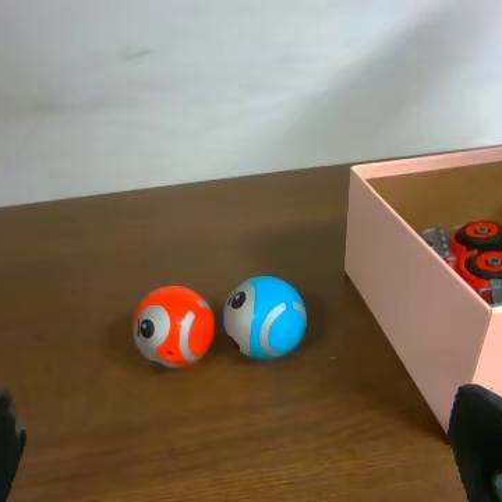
If the camera were level and pointing due north, would the black wheel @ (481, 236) be toward the east or west?

east

If the wrist camera were rolled a half turn about its viewing axis before the shot, which side of the black wheel would the blue face ball @ (264, 311) appear on, left or right?

right

If you stuck a marker halfway between the blue face ball @ (264, 311) and the orange face ball @ (175, 314), which side of the marker would the blue face ball @ (264, 311) be on, right or left?

right

Suppose the image is cut in two down the middle and only the left piece is saved. Is the orange face ball @ (175, 314) in the saved piece?

yes

